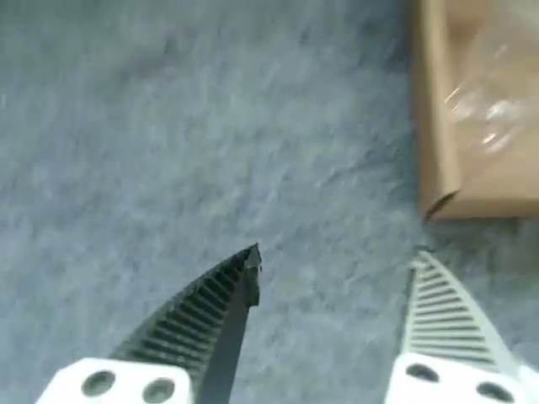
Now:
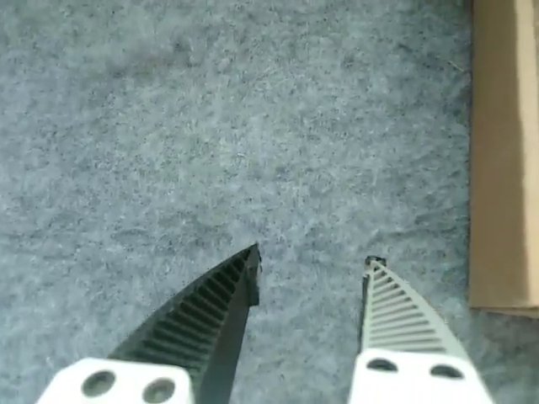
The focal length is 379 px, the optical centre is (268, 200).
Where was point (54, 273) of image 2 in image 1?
[95, 239]
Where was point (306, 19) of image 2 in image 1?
[263, 17]
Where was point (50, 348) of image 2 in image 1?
[101, 294]
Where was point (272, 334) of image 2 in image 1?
[265, 258]
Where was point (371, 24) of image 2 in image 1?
[315, 13]
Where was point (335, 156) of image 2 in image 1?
[298, 119]
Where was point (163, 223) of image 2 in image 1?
[173, 190]
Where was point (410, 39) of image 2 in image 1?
[346, 20]
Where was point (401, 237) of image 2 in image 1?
[354, 172]
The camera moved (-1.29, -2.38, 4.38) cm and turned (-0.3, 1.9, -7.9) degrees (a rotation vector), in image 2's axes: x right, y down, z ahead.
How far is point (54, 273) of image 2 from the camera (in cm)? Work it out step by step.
Match in image 1: (95, 239)
Lens distortion: small
Without the rotation = (95, 239) rotated by (0.3, -1.9, 7.9) degrees = (76, 212)
Parallax in y = 212 − 273 = -61 px
Pixels from centre = 212 − 200 = 12 px
Depth = (focal length × move down − pixels from centre × move ahead) ÷ parallax = (379 × (-2.38) − 12 × 4.38) ÷ (-61) = (-902.02 − 52.56) ÷ (-61) = -954.58 ÷ (-61) = 15.6 cm
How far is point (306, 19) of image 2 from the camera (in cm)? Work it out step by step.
Match in image 1: (263, 17)
Lens distortion: small
Without the rotation = (263, 17) rotated by (0.3, -1.9, 7.9) degrees = (276, 15)
Parallax in x = 276 − 306 = -30 px
Pixels from centre = 276 − 268 = 8 px
Depth = (focal length × move right − pixels from centre × move ahead) ÷ parallax = (379 × (-1.29) − 8 × 4.38) ÷ (-30) = (-488.91 − 35.04) ÷ (-30) = -523.95 ÷ (-30) = 17.5 cm
